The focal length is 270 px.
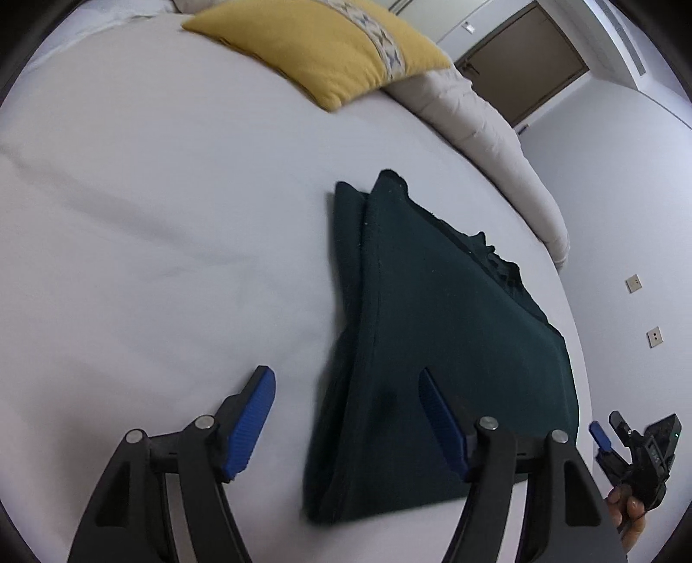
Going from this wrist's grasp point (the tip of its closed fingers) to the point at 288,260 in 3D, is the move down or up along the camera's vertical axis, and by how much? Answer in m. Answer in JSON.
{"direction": "up", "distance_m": 0.057}

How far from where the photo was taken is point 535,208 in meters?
0.64

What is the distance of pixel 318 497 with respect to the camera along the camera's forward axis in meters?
0.10

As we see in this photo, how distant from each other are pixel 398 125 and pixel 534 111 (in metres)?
2.69

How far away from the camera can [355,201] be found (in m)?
0.19

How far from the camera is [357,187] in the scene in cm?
22.9

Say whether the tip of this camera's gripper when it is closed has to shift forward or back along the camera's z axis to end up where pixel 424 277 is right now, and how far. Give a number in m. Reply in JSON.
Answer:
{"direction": "forward", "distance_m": 0.057}

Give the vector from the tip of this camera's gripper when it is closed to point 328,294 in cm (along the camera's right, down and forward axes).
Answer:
(-1.0, -3.8, 2.8)

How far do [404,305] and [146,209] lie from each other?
0.16 m

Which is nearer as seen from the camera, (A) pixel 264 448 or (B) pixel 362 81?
(A) pixel 264 448

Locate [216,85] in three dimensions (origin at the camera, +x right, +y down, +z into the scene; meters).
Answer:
(-0.137, -0.225, 0.189)

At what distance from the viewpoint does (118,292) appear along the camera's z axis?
0.09 m

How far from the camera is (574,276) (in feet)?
3.77

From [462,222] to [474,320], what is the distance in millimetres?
203

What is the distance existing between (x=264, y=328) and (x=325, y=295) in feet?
0.14

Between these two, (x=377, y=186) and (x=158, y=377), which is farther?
(x=377, y=186)

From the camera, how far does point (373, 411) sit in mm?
122

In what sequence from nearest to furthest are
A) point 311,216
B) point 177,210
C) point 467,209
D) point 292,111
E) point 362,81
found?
point 177,210, point 311,216, point 292,111, point 362,81, point 467,209

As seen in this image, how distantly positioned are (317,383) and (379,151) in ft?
0.95

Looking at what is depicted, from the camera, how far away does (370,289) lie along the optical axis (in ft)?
0.48

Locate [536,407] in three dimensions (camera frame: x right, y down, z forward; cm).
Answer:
(20.6, 11.6, 21.7)

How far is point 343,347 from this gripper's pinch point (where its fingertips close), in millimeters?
14

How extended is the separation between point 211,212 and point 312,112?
0.21 m

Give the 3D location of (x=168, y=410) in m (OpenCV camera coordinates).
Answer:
(-0.073, 0.045, 0.085)

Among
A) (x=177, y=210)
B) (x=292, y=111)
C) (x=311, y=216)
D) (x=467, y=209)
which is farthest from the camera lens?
(x=467, y=209)

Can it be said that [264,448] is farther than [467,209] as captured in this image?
No

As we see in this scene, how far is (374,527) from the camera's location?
9.7 cm
